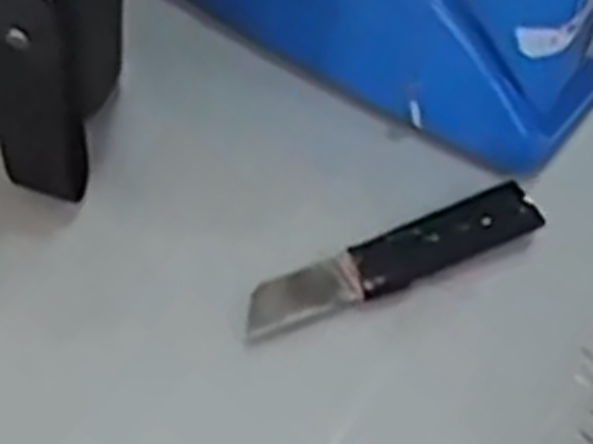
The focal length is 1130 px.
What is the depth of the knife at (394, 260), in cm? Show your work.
Edge pixels: (244, 330), (537, 208)
Physical span across the view: about 10.9 cm
Span in the image = sqrt((537 - 244)^2 + (330 - 208)^2) = 317 px
Distance = focal length * physical span / span in the image = 1130 * 10.9 / 317 = 38.9 cm
